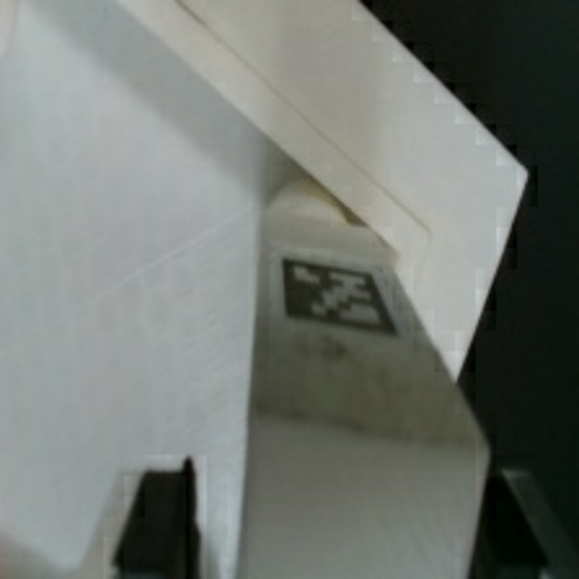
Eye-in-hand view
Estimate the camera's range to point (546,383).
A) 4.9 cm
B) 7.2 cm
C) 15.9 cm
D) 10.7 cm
C
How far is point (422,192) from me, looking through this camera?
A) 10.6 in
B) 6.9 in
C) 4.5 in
C
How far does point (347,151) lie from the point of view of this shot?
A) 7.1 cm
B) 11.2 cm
B
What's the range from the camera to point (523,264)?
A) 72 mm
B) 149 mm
B
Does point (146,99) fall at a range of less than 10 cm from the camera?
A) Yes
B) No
B
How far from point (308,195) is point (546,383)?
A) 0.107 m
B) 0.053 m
A
